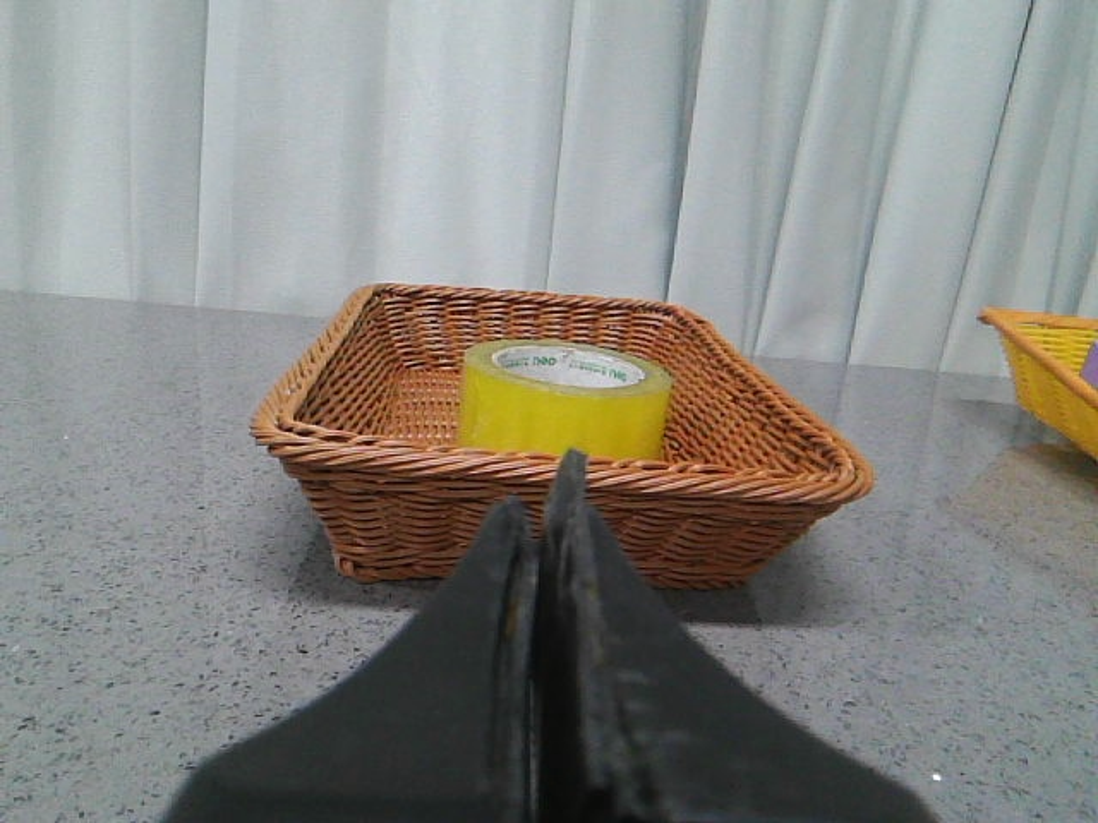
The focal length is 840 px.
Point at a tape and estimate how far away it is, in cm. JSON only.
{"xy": [536, 395], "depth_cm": 39.5}
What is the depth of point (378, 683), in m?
0.07
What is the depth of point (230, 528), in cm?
36.9
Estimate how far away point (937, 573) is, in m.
0.40
